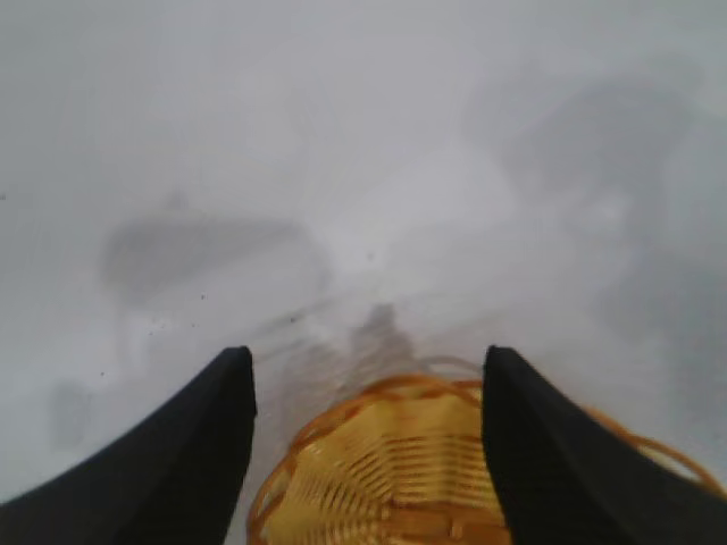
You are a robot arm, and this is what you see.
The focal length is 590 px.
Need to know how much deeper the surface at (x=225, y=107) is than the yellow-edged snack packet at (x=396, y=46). I can't answer that: there isn't a yellow-edged snack packet in the photo.
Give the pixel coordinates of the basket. (x=392, y=471)
